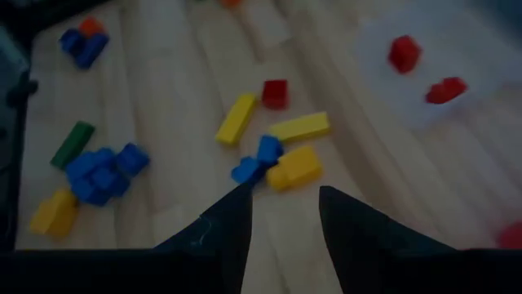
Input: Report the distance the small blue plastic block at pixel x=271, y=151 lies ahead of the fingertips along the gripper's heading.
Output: 0.186 m
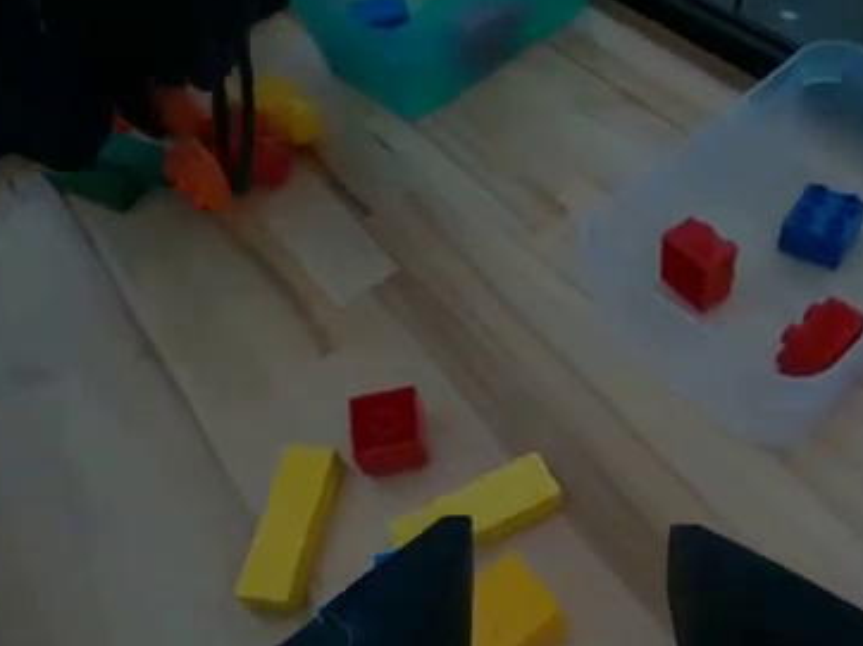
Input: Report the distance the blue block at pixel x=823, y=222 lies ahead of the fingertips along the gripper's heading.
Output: 0.295 m
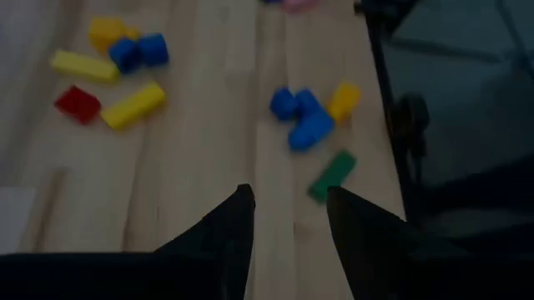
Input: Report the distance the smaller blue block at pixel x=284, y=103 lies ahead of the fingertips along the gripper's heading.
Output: 0.248 m
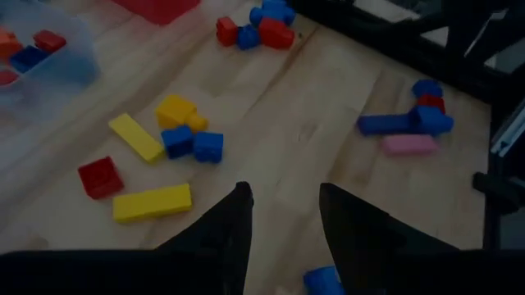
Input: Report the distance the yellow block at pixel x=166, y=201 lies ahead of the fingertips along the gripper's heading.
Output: 0.140 m
